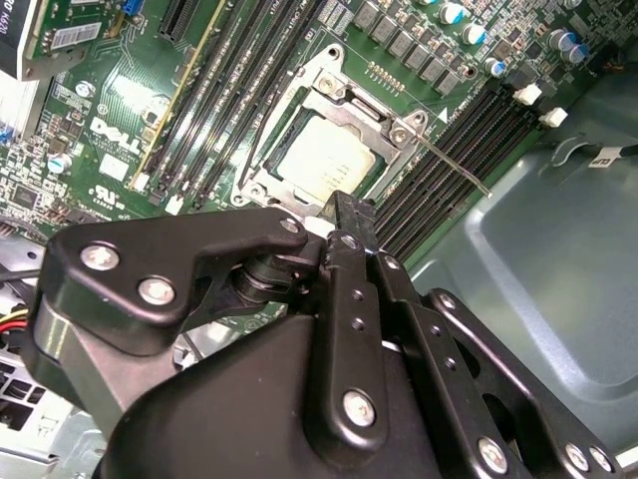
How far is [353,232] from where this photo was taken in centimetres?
14.3

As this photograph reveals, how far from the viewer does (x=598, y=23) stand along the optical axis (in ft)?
0.611

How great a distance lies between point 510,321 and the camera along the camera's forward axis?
18.0 centimetres

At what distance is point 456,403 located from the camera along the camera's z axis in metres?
0.074

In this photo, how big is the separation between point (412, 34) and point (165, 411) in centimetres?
18.8

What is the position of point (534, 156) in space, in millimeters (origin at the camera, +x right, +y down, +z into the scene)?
(121, -45, 219)

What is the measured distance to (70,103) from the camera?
197 mm

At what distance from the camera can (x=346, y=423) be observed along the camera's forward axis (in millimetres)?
60

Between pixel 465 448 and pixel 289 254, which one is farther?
pixel 289 254

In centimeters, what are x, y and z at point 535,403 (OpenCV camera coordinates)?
(5.1, 3.9, 9.2)

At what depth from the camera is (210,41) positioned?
183mm

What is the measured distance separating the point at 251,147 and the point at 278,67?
0.043 m

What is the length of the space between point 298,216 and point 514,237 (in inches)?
4.62

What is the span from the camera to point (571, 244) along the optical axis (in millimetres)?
175

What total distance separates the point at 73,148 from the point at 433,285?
0.217m

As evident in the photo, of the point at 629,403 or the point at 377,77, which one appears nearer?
the point at 629,403

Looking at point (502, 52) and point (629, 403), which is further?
point (502, 52)

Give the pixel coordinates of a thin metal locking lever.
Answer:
(453,165)
